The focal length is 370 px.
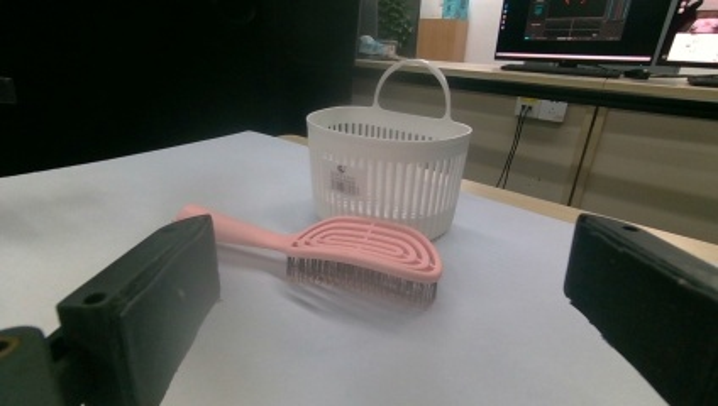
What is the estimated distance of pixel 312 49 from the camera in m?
1.472

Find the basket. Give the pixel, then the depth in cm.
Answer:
[388, 168], 29.9 cm

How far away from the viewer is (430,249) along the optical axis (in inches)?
10.96

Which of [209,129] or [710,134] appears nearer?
[710,134]

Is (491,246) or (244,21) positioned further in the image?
(244,21)

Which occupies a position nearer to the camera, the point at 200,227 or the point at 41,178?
the point at 200,227

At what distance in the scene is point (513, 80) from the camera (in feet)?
4.371

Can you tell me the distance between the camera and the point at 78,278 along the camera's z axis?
0.915 feet

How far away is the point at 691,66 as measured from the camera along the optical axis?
4.304 ft

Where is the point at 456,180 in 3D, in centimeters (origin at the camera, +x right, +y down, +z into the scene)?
(8.8, -2.0, 33.1)

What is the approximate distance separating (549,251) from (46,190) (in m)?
0.554

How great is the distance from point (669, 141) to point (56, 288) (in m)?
1.520

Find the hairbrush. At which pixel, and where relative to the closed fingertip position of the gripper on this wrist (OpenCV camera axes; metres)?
(364, 247), offset (-0.004, 0.027, 0.155)

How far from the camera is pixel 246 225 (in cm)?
30.5

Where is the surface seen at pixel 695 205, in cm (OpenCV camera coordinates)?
(107.0, 1.1, 116.0)

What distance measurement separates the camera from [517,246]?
0.341 m

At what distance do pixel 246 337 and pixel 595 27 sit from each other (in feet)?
5.866

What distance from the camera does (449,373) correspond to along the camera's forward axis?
0.687ft

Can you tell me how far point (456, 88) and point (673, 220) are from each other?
0.882 m
